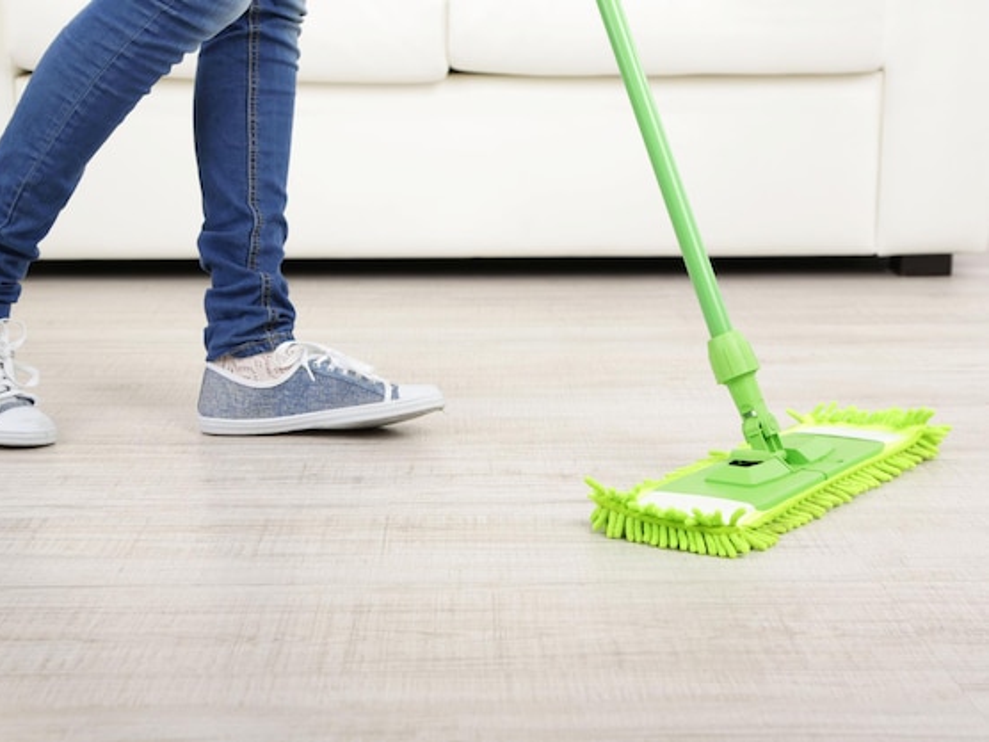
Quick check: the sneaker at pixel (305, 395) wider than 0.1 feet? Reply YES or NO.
YES
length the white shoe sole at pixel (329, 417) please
0.8 feet
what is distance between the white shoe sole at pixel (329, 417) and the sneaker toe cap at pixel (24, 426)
1.0 feet
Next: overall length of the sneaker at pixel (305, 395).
0.8 feet
